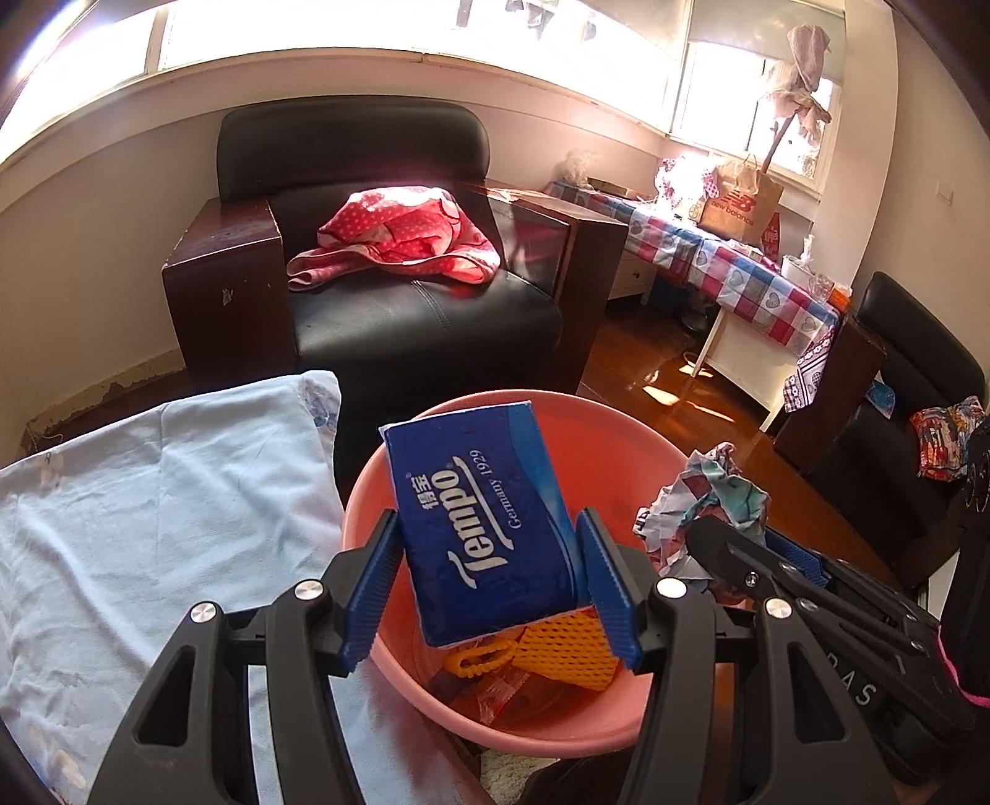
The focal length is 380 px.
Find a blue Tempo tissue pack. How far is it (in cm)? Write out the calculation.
Pixel: (480, 521)
Edge pixels: (402, 539), (562, 499)
Size in pixels = sqrt((562 - 402)^2 + (539 - 499)^2) = 165 px
True size: about 5.1 cm
Depth = focal length * true size / size in pixels = 380 * 5.1 / 165 = 11.7 cm
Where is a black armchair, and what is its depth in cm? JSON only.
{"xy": [396, 298], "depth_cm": 69.4}
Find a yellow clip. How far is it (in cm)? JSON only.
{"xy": [480, 658], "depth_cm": 24.4}
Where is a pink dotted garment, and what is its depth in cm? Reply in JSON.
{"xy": [396, 239], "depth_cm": 77.1}
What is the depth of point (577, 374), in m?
1.026
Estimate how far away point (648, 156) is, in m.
1.629
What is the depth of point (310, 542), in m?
0.187
